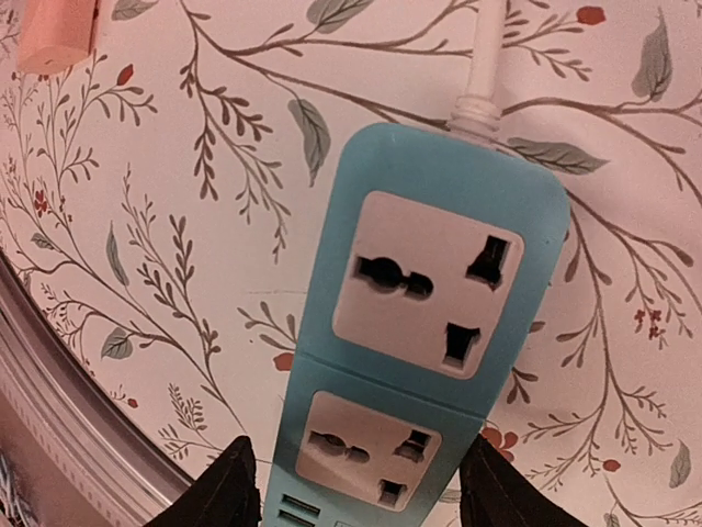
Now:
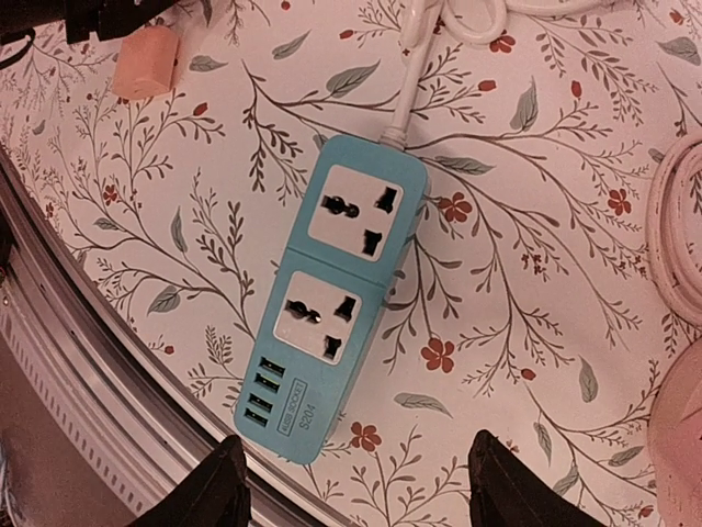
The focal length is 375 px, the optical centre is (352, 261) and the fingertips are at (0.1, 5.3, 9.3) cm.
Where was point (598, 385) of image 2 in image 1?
[691, 469]
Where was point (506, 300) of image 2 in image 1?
[602, 377]
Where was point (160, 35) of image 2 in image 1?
out of view
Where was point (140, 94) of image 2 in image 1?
[56, 66]
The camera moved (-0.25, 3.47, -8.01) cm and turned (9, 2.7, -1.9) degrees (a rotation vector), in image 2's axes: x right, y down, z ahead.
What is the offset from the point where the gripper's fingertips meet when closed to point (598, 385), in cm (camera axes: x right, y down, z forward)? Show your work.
Match in image 1: (691, 469)
Lens distortion: too large to triangulate
Depth by eye ≈ 16.1 cm
Right of the camera ≈ 13.0 cm
Down from the camera ≈ 6.6 cm
Offset = (right, down, depth) - fingertips = (13.0, 6.6, 16.1) - (0.1, 5.3, 9.3) = (12.9, 1.3, 6.8) cm
Between the fingers? no
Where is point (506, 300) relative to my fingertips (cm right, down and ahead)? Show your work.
Match in image 1: (602, 377)
Lens distortion: too large to triangulate
Depth by eye ≈ 17.2 cm
Right of the camera ≈ 7.5 cm
Down from the camera ≈ 1.9 cm
Offset = (right, down, depth) - fingertips = (7.5, 1.9, 17.2) - (0.1, 5.3, 9.3) = (7.4, -3.4, 7.9) cm
Between the fingers? no
